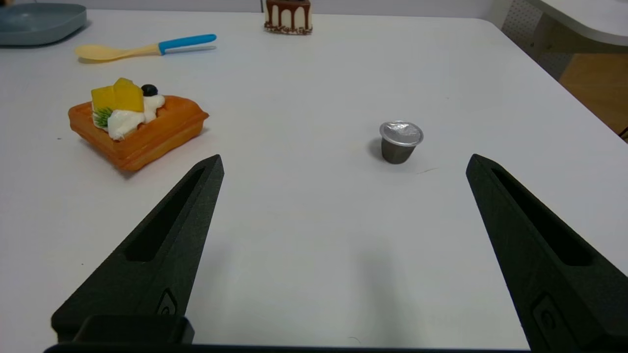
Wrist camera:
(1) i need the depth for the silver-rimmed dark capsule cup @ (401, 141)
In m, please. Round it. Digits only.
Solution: 0.27
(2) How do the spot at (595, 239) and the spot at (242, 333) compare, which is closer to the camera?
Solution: spot at (242, 333)
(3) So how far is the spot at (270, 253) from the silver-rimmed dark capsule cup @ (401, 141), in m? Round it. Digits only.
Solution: 0.14
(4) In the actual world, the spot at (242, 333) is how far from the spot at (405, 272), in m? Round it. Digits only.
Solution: 0.11
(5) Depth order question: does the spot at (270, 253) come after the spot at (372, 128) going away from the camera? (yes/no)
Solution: no
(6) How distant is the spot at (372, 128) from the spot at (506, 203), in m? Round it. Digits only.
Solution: 0.24
